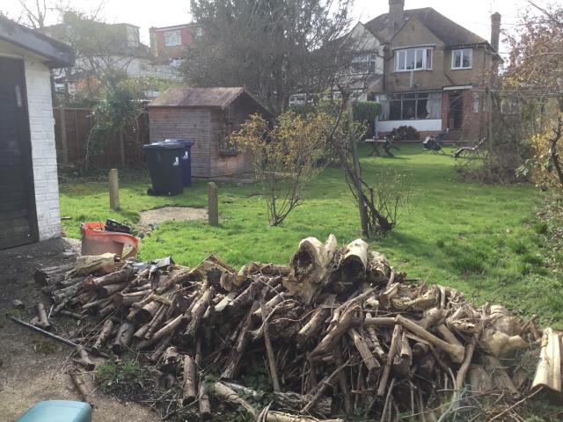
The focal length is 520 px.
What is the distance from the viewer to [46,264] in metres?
6.98

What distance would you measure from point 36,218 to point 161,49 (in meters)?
48.6

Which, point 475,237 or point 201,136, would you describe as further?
point 201,136

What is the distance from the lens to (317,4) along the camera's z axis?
21391mm

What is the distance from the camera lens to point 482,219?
10523 millimetres

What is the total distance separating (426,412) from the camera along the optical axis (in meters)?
3.70

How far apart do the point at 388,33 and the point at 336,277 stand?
142 ft

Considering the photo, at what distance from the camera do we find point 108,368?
447 cm

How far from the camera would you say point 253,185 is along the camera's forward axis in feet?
51.9

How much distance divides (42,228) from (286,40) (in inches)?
590

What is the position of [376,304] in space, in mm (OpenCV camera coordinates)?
(821, 806, 4465)

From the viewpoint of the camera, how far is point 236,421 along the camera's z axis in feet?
12.7

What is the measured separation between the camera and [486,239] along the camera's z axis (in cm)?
865

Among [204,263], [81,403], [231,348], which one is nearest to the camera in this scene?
[81,403]

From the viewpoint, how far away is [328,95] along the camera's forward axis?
21.2m

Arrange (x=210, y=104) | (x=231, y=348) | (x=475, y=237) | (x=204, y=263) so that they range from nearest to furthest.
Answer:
(x=231, y=348) < (x=204, y=263) < (x=475, y=237) < (x=210, y=104)

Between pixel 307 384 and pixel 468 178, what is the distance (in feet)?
46.2

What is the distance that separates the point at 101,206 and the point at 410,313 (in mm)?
9038

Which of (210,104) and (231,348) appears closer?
(231,348)

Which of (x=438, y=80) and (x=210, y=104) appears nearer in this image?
(x=210, y=104)

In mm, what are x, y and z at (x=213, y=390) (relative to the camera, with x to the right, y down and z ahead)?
(-544, 1436, 4145)

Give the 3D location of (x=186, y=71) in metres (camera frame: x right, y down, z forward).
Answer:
(-4.01, -5.85, 21.80)

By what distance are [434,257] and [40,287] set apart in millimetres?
5333
